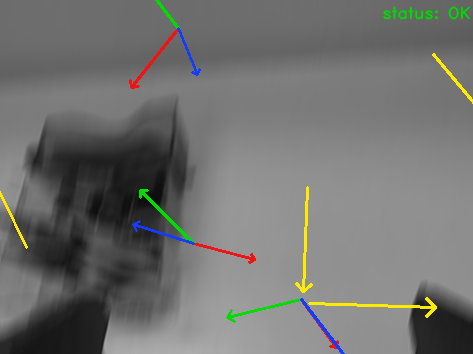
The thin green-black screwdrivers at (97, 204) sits 42 centimetres from the gripper's fingertips.
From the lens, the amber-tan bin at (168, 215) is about 50 centimetres away.
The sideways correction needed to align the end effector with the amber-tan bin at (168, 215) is 9 centimetres to the left.
